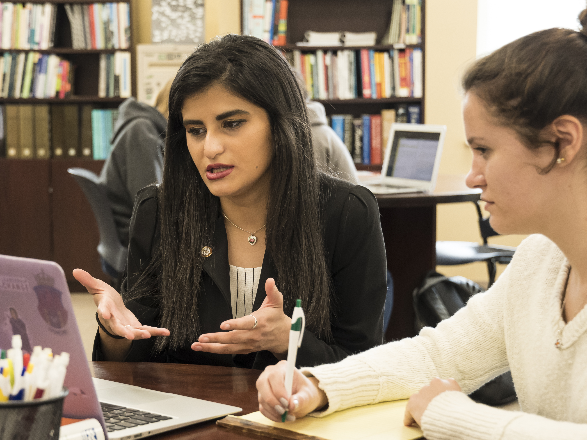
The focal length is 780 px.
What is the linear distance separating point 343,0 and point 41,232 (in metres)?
2.40

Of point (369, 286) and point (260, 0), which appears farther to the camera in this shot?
point (260, 0)

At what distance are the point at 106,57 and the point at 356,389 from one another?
4159mm

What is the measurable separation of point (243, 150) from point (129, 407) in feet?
1.94

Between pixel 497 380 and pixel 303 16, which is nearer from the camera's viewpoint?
pixel 497 380

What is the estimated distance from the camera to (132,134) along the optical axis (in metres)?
3.06

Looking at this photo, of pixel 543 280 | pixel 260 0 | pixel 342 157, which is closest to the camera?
pixel 543 280

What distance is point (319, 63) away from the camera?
4.60 m

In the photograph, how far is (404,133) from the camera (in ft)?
10.7

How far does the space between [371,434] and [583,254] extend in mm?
347

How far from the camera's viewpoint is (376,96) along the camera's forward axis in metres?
4.66

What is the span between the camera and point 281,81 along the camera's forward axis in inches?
58.6

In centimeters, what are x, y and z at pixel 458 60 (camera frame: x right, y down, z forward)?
(100, -97, 481)

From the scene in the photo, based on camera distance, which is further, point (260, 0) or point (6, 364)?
point (260, 0)

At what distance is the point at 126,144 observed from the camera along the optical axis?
10.1 feet

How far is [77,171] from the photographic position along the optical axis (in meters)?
3.02

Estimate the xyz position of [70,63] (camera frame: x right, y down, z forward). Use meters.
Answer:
(-1.41, -0.99, 4.84)

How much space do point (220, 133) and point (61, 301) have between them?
73 cm

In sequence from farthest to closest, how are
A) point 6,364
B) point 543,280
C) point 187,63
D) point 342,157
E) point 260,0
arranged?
point 260,0, point 342,157, point 187,63, point 543,280, point 6,364

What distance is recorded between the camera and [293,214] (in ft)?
4.82

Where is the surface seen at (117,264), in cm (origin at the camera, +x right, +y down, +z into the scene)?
(-68, 17, 295)

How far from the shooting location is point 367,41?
4.61 m

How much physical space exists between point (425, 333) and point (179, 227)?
0.57 metres
